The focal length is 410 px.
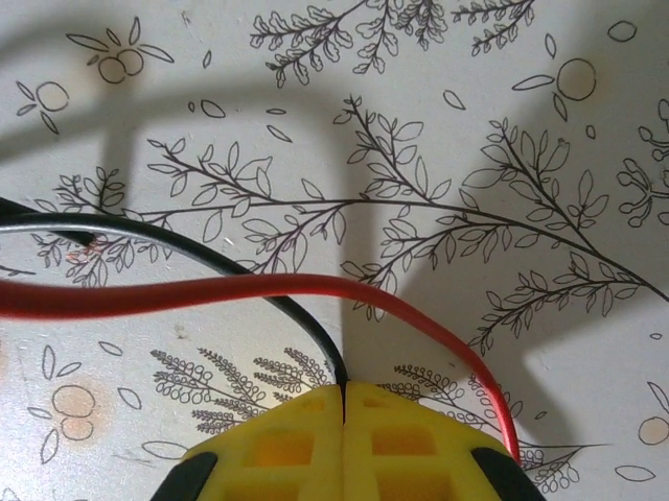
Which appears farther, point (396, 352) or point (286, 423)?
point (396, 352)

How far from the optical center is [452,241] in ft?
0.298

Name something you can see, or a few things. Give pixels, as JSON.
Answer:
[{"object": "red strand", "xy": [210, 293]}, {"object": "black cable", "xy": [179, 243]}]

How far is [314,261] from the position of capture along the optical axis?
8.9 cm

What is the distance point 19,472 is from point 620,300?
0.471ft

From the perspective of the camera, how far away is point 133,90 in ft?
0.263

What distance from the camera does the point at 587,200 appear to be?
0.092 m

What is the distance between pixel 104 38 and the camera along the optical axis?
0.078 m

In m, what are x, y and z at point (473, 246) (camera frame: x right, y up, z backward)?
(0.030, 0.001, -0.091)

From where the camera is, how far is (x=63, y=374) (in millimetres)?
88

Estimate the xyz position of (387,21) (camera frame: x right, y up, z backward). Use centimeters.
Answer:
(1.0, 4.7, -8.2)

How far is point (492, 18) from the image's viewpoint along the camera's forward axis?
0.084 metres

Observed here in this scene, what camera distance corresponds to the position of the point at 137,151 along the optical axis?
0.082 m

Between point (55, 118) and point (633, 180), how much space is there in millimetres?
125

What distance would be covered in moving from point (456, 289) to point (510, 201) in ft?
0.075

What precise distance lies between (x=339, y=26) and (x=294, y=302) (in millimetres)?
58
